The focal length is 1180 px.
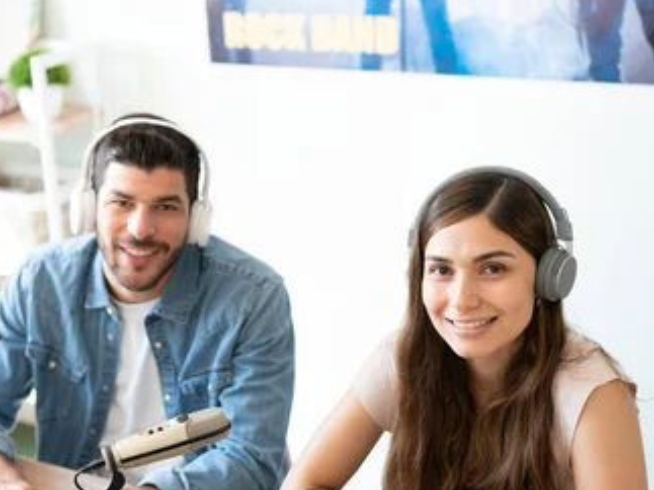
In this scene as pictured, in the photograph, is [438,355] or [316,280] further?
[316,280]

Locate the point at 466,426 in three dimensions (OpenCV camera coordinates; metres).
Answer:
(0.20, 0.27, 1.75)

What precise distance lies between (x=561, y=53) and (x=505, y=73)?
0.13 m

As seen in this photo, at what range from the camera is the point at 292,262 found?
9.78ft

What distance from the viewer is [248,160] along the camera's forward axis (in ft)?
9.67

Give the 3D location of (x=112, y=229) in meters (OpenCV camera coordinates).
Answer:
(-0.36, -0.03, 1.94)

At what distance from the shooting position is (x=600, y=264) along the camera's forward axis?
2674 millimetres

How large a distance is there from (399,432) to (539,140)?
3.58 feet

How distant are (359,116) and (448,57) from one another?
0.89 ft

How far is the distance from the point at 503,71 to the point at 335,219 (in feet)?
1.86

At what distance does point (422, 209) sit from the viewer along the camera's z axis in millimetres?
1722

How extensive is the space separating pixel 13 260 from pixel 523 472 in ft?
5.62

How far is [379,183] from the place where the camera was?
111 inches

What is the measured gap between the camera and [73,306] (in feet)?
6.50

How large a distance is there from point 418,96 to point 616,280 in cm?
60

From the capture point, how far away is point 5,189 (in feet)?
10.1

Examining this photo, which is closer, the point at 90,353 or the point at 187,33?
the point at 90,353

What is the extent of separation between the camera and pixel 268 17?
2.77m

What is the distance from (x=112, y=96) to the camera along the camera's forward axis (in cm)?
302

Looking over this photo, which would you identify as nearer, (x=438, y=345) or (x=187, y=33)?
(x=438, y=345)

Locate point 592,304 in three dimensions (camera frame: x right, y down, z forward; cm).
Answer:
(60, 13, 271)
